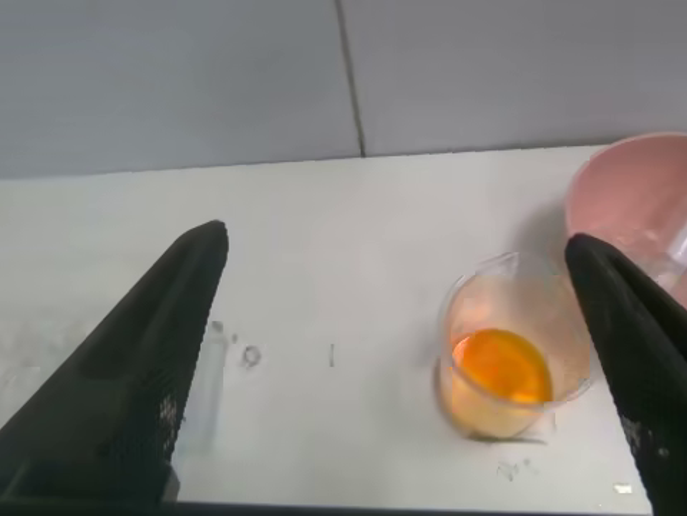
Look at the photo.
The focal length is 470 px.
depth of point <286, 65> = 35.2 centimeters
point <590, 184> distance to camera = 31.7 centimeters
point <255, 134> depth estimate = 41.6 centimeters
